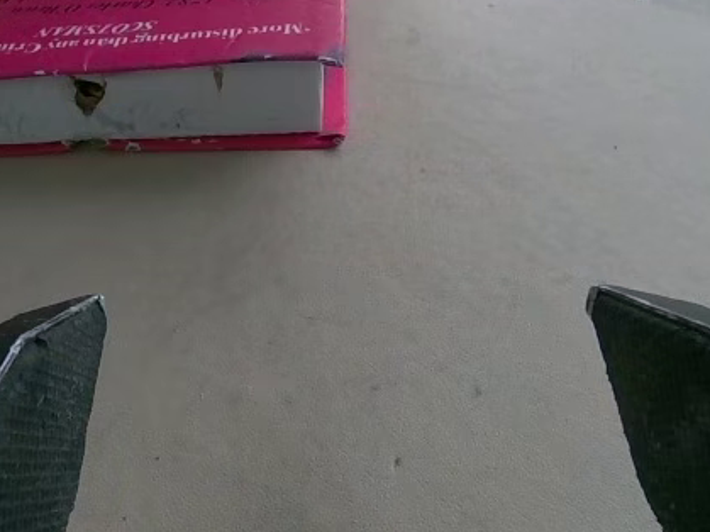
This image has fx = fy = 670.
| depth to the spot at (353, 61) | 21.5 centimetres |
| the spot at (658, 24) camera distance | 23.3 centimetres |
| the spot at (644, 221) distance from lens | 17.6 centimetres |
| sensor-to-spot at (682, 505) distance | 8.3 centimetres |
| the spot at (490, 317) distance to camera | 15.6 centimetres |
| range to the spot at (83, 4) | 18.3 centimetres |
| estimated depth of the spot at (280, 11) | 17.9 centimetres |
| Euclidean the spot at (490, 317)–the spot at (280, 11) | 9.8 centimetres |
